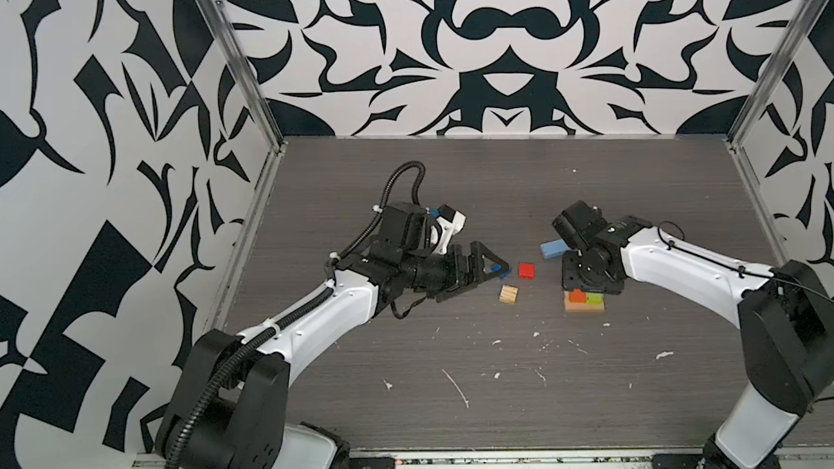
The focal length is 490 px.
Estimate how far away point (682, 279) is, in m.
0.573
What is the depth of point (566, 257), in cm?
84.7
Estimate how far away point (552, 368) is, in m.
0.877
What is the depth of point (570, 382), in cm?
85.5
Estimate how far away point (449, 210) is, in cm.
82.4
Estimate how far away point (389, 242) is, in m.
0.692
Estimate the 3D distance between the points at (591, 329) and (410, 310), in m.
0.365
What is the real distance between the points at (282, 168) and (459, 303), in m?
0.598
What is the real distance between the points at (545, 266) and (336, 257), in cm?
47.2
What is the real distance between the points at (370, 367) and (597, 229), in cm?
47.7
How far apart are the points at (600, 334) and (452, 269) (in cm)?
34.5
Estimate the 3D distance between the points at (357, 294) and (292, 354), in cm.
11.7
